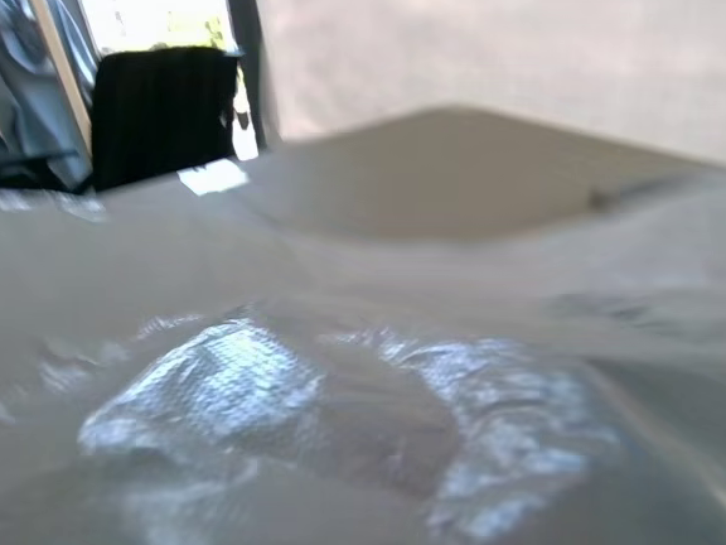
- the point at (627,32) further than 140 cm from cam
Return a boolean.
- False
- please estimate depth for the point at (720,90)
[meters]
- 0.580 m.
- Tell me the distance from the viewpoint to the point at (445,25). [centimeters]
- 83.8 cm.
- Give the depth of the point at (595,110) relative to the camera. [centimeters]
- 69.8 cm.
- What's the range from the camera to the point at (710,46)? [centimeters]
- 57.6 cm.
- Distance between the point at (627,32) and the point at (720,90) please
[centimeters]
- 14.0 cm.
